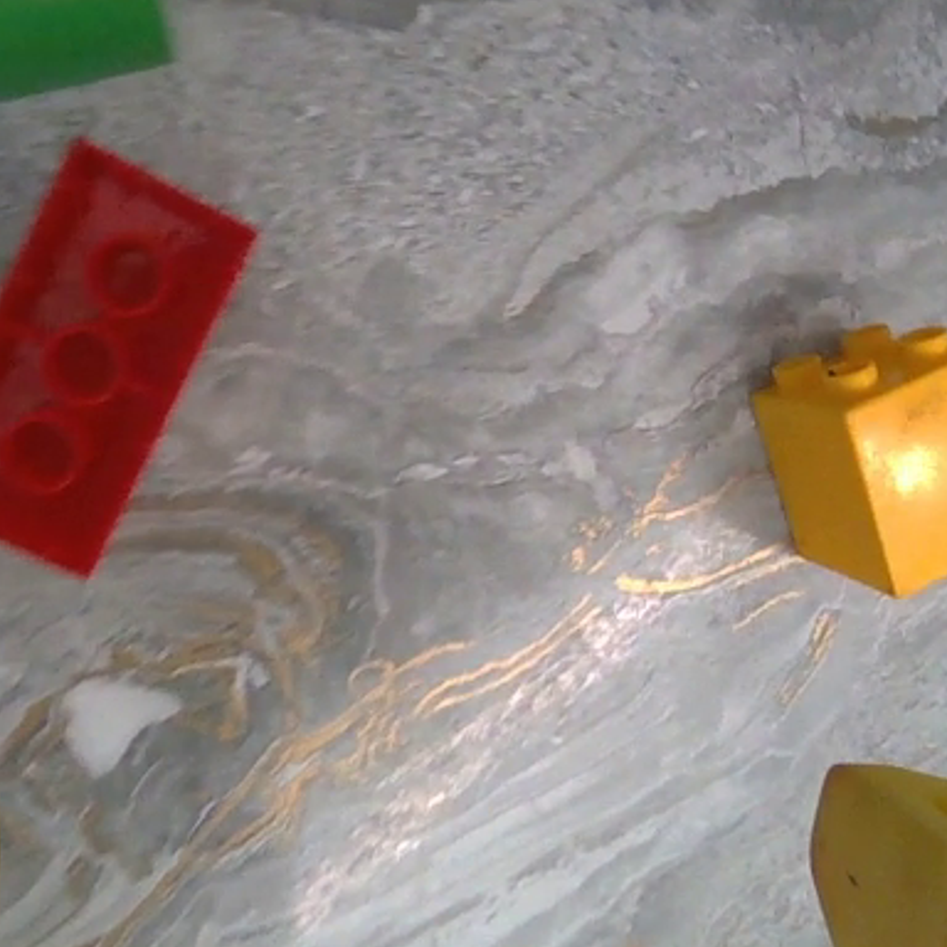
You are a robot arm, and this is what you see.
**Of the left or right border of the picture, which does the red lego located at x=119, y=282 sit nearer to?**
left

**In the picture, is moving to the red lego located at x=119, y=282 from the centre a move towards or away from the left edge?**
towards

